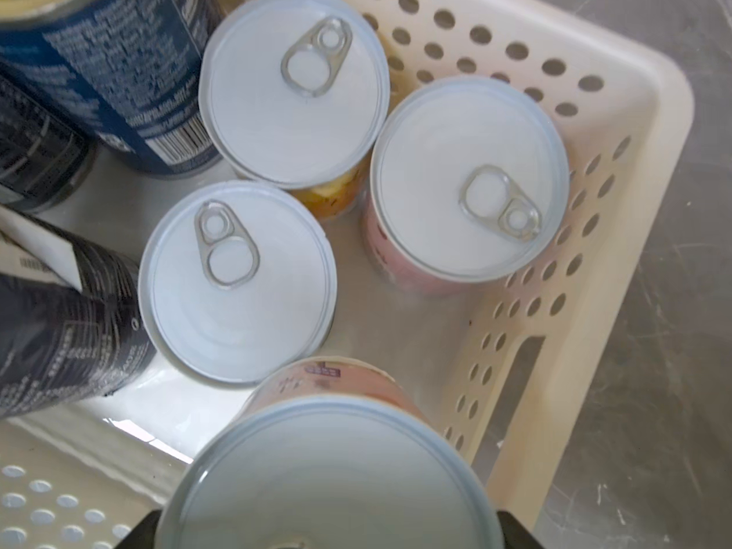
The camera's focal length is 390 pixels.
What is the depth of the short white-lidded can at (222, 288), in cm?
14.9
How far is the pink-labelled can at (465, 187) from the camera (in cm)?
14.8
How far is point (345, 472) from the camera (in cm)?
8.5
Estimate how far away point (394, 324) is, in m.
0.21
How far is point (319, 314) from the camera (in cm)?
15.2
